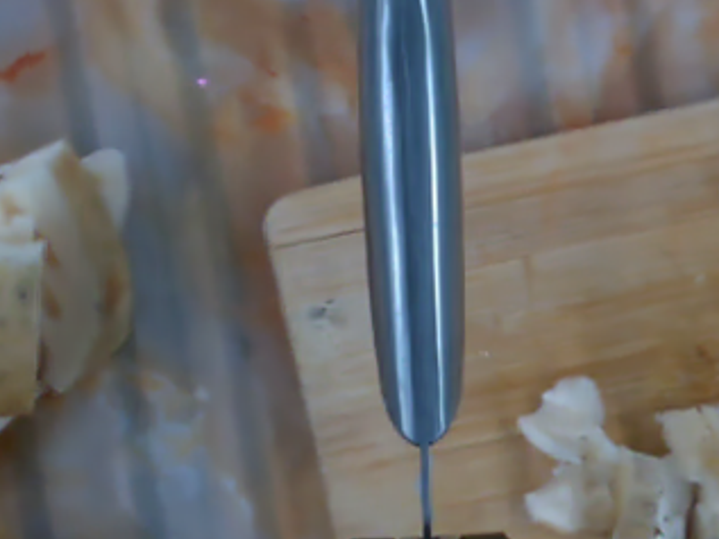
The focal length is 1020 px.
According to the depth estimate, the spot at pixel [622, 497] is 329 millimeters from the camera.
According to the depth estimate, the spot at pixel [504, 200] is 348 millimeters from the camera.
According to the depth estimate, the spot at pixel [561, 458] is 330 millimeters from the camera.
